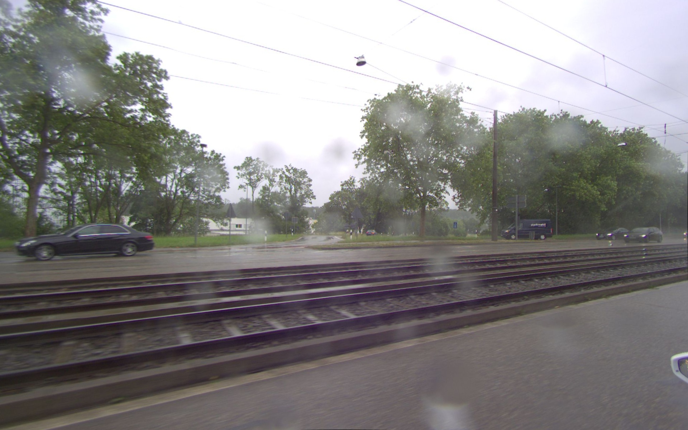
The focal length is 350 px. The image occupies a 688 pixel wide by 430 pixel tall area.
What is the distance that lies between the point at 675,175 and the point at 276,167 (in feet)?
247

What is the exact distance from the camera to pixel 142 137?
2419cm

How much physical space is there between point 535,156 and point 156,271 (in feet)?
154

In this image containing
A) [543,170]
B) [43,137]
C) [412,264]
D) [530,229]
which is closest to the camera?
[412,264]

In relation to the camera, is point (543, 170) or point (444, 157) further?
point (543, 170)

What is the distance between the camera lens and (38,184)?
19042 millimetres

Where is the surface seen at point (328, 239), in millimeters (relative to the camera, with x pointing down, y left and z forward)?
(1411, 1210, 23842)

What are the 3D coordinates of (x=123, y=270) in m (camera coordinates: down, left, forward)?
(1.43, 6.29, 9.93)

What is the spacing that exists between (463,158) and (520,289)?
27.4 meters

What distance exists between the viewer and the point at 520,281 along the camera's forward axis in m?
9.32

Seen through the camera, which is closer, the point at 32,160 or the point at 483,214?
the point at 32,160

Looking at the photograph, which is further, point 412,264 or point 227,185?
point 227,185

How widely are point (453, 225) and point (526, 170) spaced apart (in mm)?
11608

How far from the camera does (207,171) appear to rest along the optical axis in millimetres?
45801

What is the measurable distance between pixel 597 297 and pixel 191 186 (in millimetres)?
46975

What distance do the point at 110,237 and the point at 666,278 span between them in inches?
772

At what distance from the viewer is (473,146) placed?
33307 mm

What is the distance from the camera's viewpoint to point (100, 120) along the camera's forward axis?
66.9 ft

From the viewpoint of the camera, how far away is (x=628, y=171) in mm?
50537

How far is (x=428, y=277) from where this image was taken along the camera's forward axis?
903 centimetres

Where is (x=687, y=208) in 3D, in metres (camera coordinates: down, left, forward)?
(-1.76, -65.93, 68.21)

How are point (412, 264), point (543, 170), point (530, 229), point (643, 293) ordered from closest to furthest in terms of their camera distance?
point (643, 293) < point (412, 264) < point (530, 229) < point (543, 170)

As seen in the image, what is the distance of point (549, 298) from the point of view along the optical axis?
6.27m
